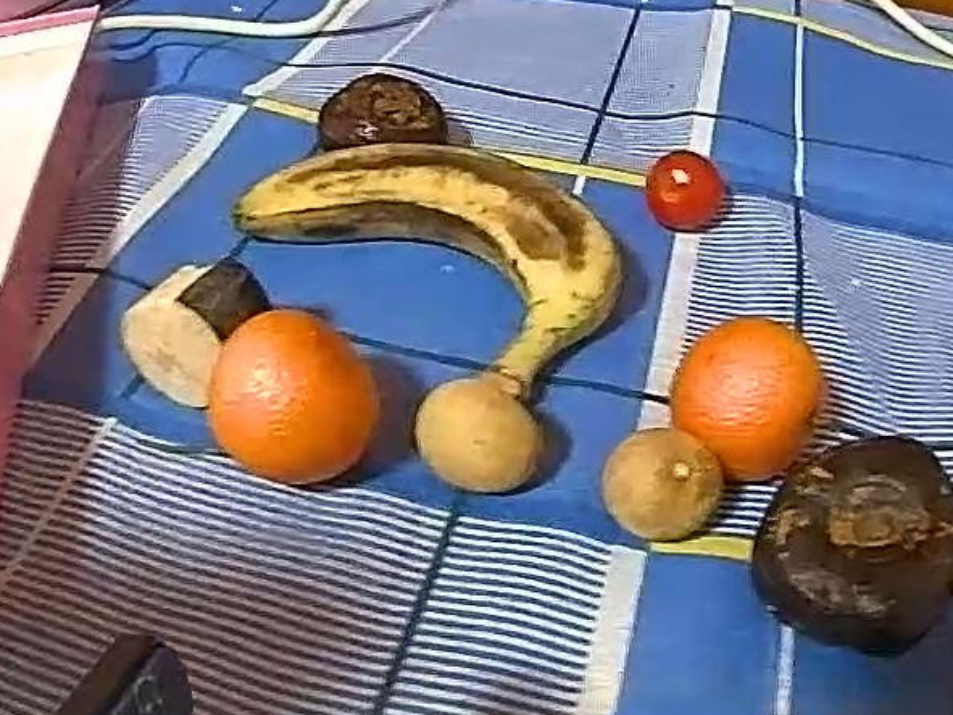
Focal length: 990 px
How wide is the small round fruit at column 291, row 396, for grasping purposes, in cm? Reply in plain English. In reality, the small round fruit at column 291, row 396 is 3.9 centimeters wide.
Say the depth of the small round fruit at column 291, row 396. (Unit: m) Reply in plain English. From the viewpoint of this photo, the small round fruit at column 291, row 396 is 0.212 meters away.
